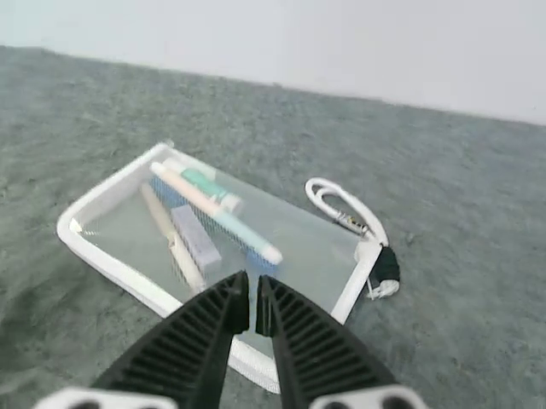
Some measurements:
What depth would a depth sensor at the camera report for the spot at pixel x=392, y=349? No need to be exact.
~0.26 meters
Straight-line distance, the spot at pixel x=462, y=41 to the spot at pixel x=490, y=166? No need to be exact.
~0.15 meters
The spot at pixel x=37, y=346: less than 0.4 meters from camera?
Yes
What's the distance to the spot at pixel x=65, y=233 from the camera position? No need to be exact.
~0.29 meters
